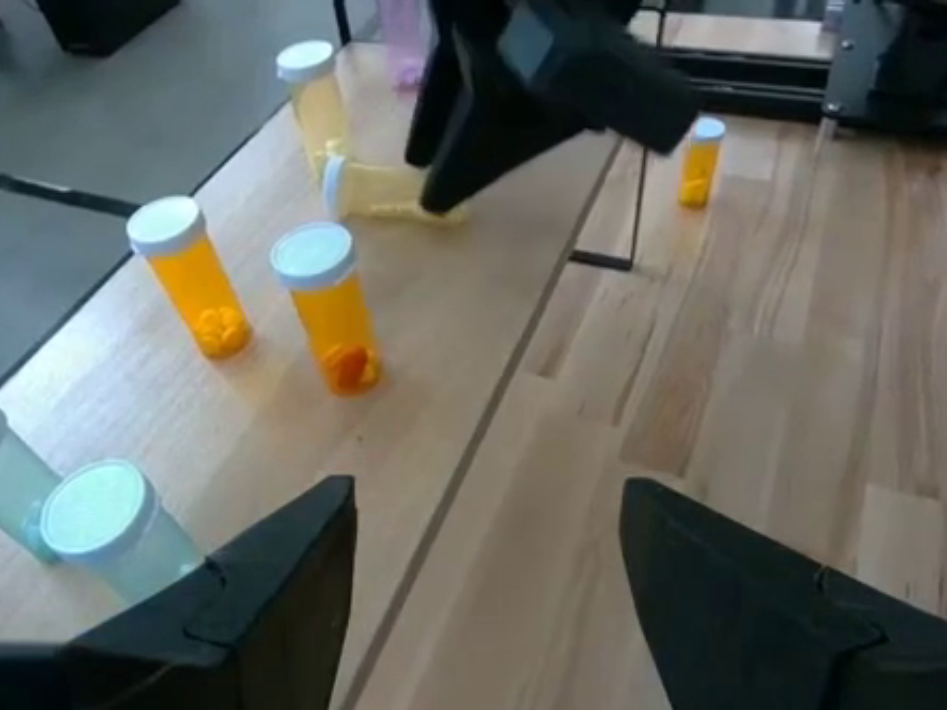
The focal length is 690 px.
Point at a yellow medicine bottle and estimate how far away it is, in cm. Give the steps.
Location: (165, 227)
Edges: (154, 203), (230, 356)
Size in the image = √((230 - 154)² + (356 - 203)²) = 171 px
Actual size ≈ 6.4 cm
Distance = focal length · actual size / size in the image = 690 · 6.4 / 171 = 25.8 cm
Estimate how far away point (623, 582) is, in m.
0.346
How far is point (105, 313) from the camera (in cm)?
30.7
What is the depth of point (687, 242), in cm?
49.2
